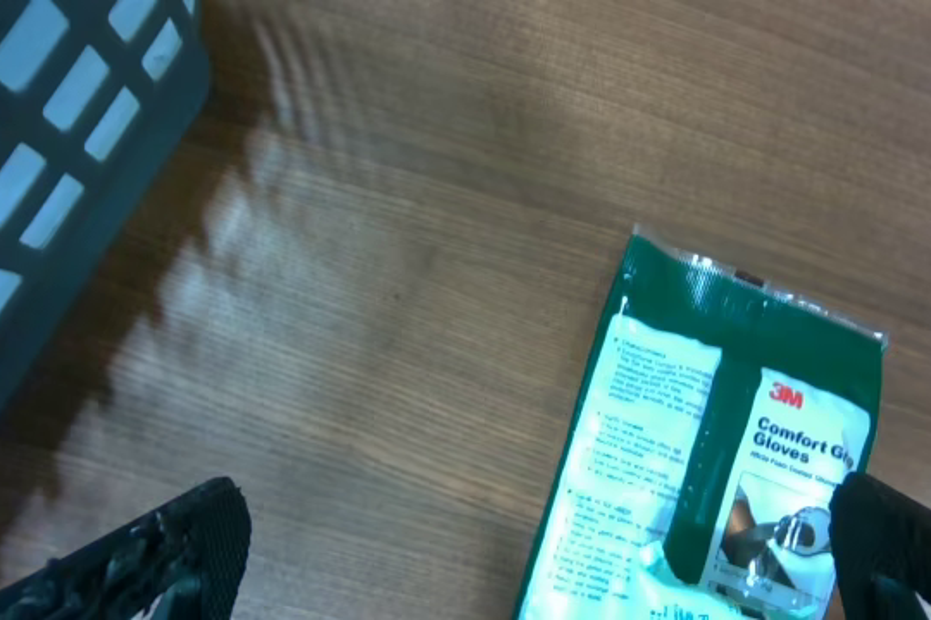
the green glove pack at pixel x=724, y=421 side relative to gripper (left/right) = Right
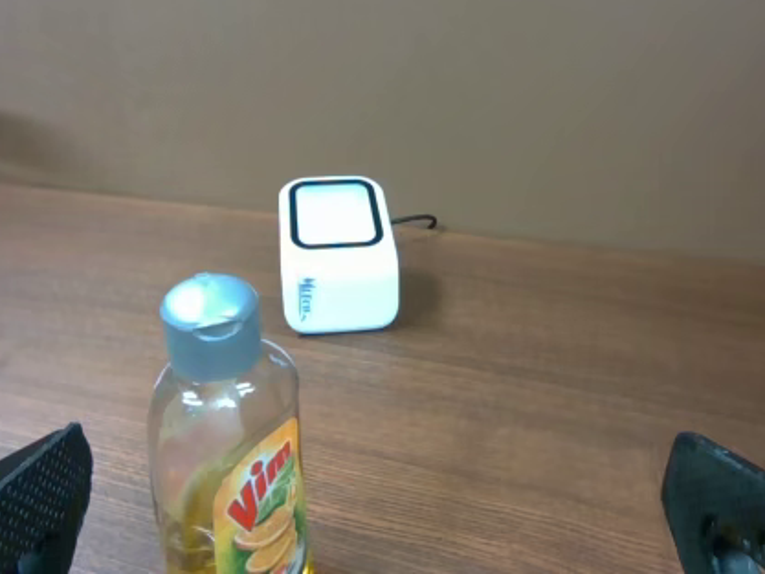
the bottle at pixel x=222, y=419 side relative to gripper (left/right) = Left
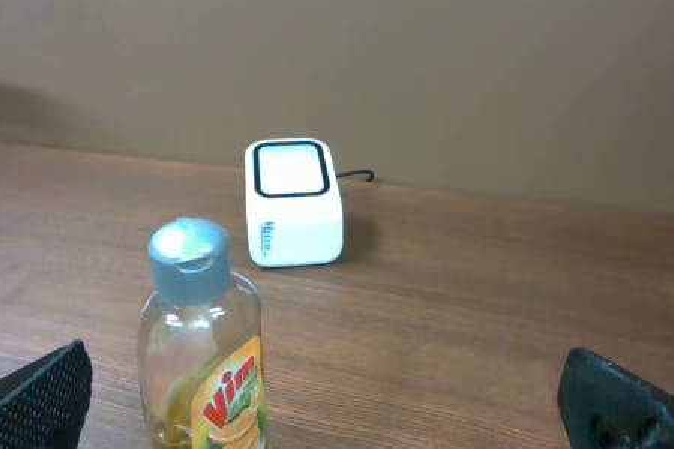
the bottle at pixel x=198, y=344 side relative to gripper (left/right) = Left
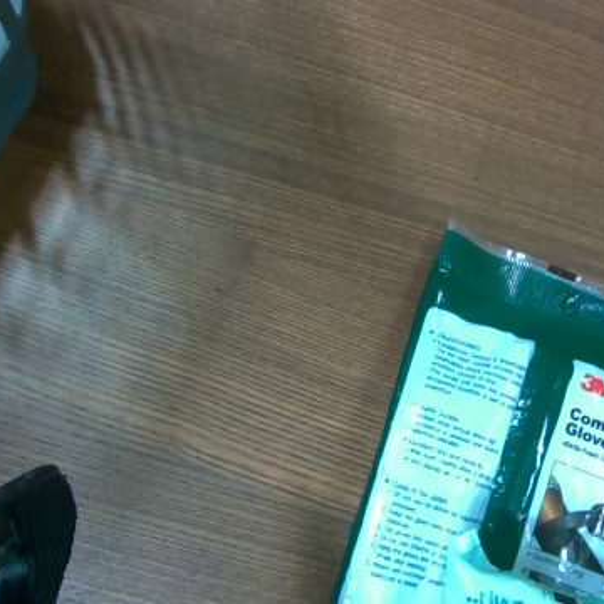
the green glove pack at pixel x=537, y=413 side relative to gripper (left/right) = Right
